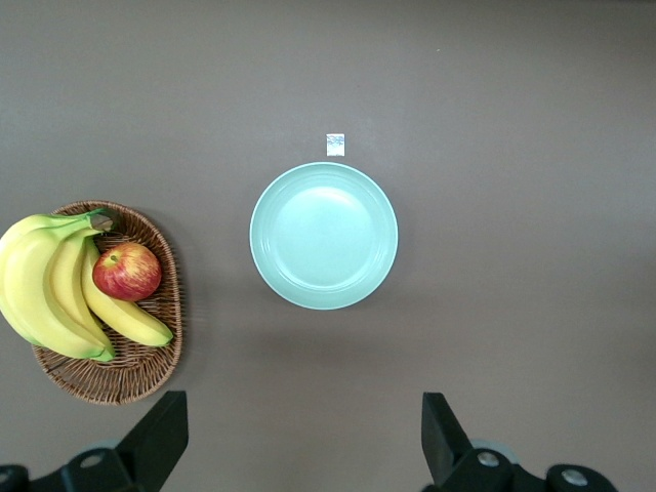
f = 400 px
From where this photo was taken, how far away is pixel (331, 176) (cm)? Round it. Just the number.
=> 54
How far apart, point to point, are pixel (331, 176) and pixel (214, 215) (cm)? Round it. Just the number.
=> 17
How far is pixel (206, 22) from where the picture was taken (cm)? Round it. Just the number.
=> 52
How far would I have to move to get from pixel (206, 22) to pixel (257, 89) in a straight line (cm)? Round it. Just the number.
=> 11
